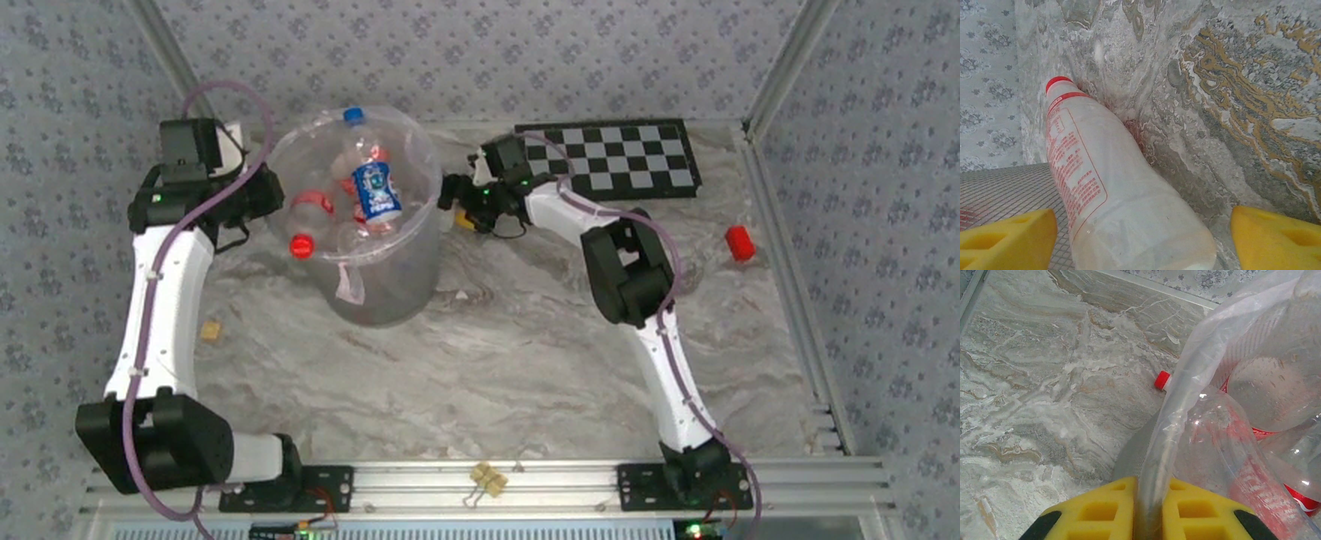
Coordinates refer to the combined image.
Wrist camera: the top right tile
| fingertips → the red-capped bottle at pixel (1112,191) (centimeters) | 2.0 |
